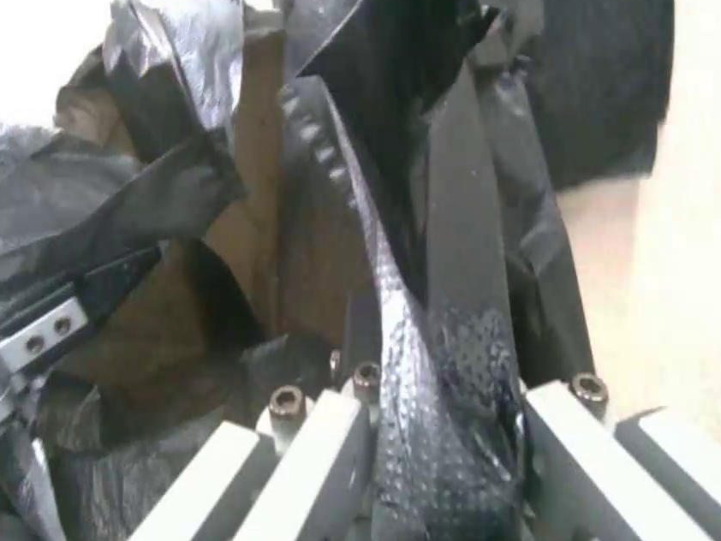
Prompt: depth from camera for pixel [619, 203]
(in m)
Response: 0.41m

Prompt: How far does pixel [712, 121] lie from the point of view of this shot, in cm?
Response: 34cm

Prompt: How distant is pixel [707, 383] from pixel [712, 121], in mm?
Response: 249mm

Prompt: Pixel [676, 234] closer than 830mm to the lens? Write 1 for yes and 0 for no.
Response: 1

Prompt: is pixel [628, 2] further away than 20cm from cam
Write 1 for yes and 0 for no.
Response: 1

